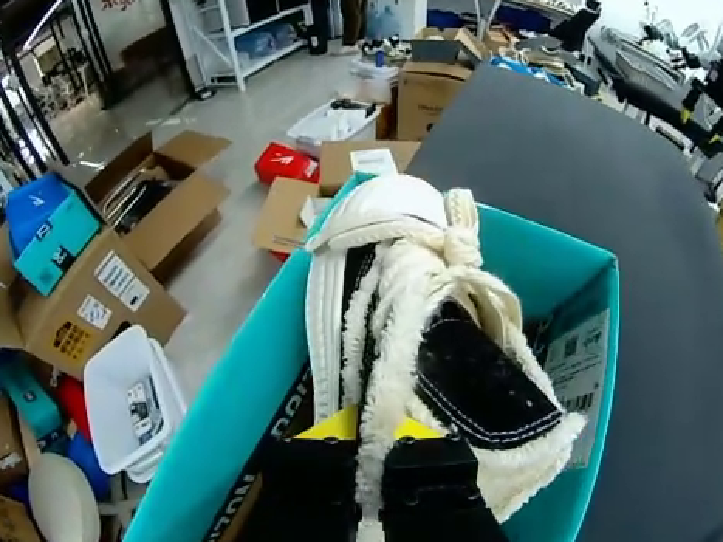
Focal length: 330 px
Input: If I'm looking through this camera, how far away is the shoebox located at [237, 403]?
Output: 181 mm
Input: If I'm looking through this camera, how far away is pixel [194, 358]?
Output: 1134 mm
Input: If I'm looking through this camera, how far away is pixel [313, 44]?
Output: 2859 mm
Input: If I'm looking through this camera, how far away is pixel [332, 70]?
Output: 2580 mm
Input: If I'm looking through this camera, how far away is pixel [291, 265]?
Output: 208 mm
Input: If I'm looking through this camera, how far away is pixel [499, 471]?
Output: 90 mm
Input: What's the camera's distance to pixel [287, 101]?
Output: 2244 mm
